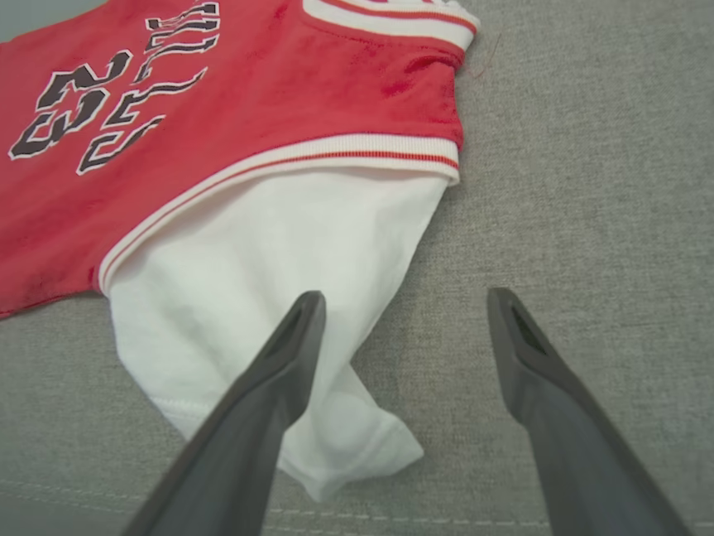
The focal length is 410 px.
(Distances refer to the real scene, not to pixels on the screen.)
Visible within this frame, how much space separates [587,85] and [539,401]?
0.126 m

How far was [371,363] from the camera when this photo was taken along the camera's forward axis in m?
0.132

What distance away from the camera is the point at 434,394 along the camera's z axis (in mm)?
122

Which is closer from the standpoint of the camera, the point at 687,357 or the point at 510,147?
the point at 687,357

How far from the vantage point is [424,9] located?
0.163 m

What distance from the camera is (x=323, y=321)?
0.331ft

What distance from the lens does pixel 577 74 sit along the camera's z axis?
0.146 m

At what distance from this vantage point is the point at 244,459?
0.067 meters

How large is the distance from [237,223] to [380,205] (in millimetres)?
48

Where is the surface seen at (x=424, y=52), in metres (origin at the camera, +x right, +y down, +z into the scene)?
(0.027, -0.084, 0.157)

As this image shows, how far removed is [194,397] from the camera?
0.446 ft

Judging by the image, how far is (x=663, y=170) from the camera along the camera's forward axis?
12.0cm

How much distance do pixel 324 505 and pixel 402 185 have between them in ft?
0.346

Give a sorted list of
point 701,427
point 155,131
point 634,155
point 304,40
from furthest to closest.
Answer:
point 155,131, point 304,40, point 634,155, point 701,427

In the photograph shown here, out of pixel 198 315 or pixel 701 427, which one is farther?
pixel 198 315

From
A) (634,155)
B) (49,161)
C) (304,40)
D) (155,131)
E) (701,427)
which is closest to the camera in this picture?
(701,427)

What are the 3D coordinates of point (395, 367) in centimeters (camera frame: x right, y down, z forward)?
(1.2, 3.2, 12.9)

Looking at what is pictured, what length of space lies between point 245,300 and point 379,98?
0.094 m

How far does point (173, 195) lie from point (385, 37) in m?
0.105

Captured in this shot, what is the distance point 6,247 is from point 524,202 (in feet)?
0.810

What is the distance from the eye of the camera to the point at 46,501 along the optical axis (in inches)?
6.83

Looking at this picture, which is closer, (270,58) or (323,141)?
(323,141)

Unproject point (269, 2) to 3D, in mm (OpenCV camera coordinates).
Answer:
(-49, -149, 230)
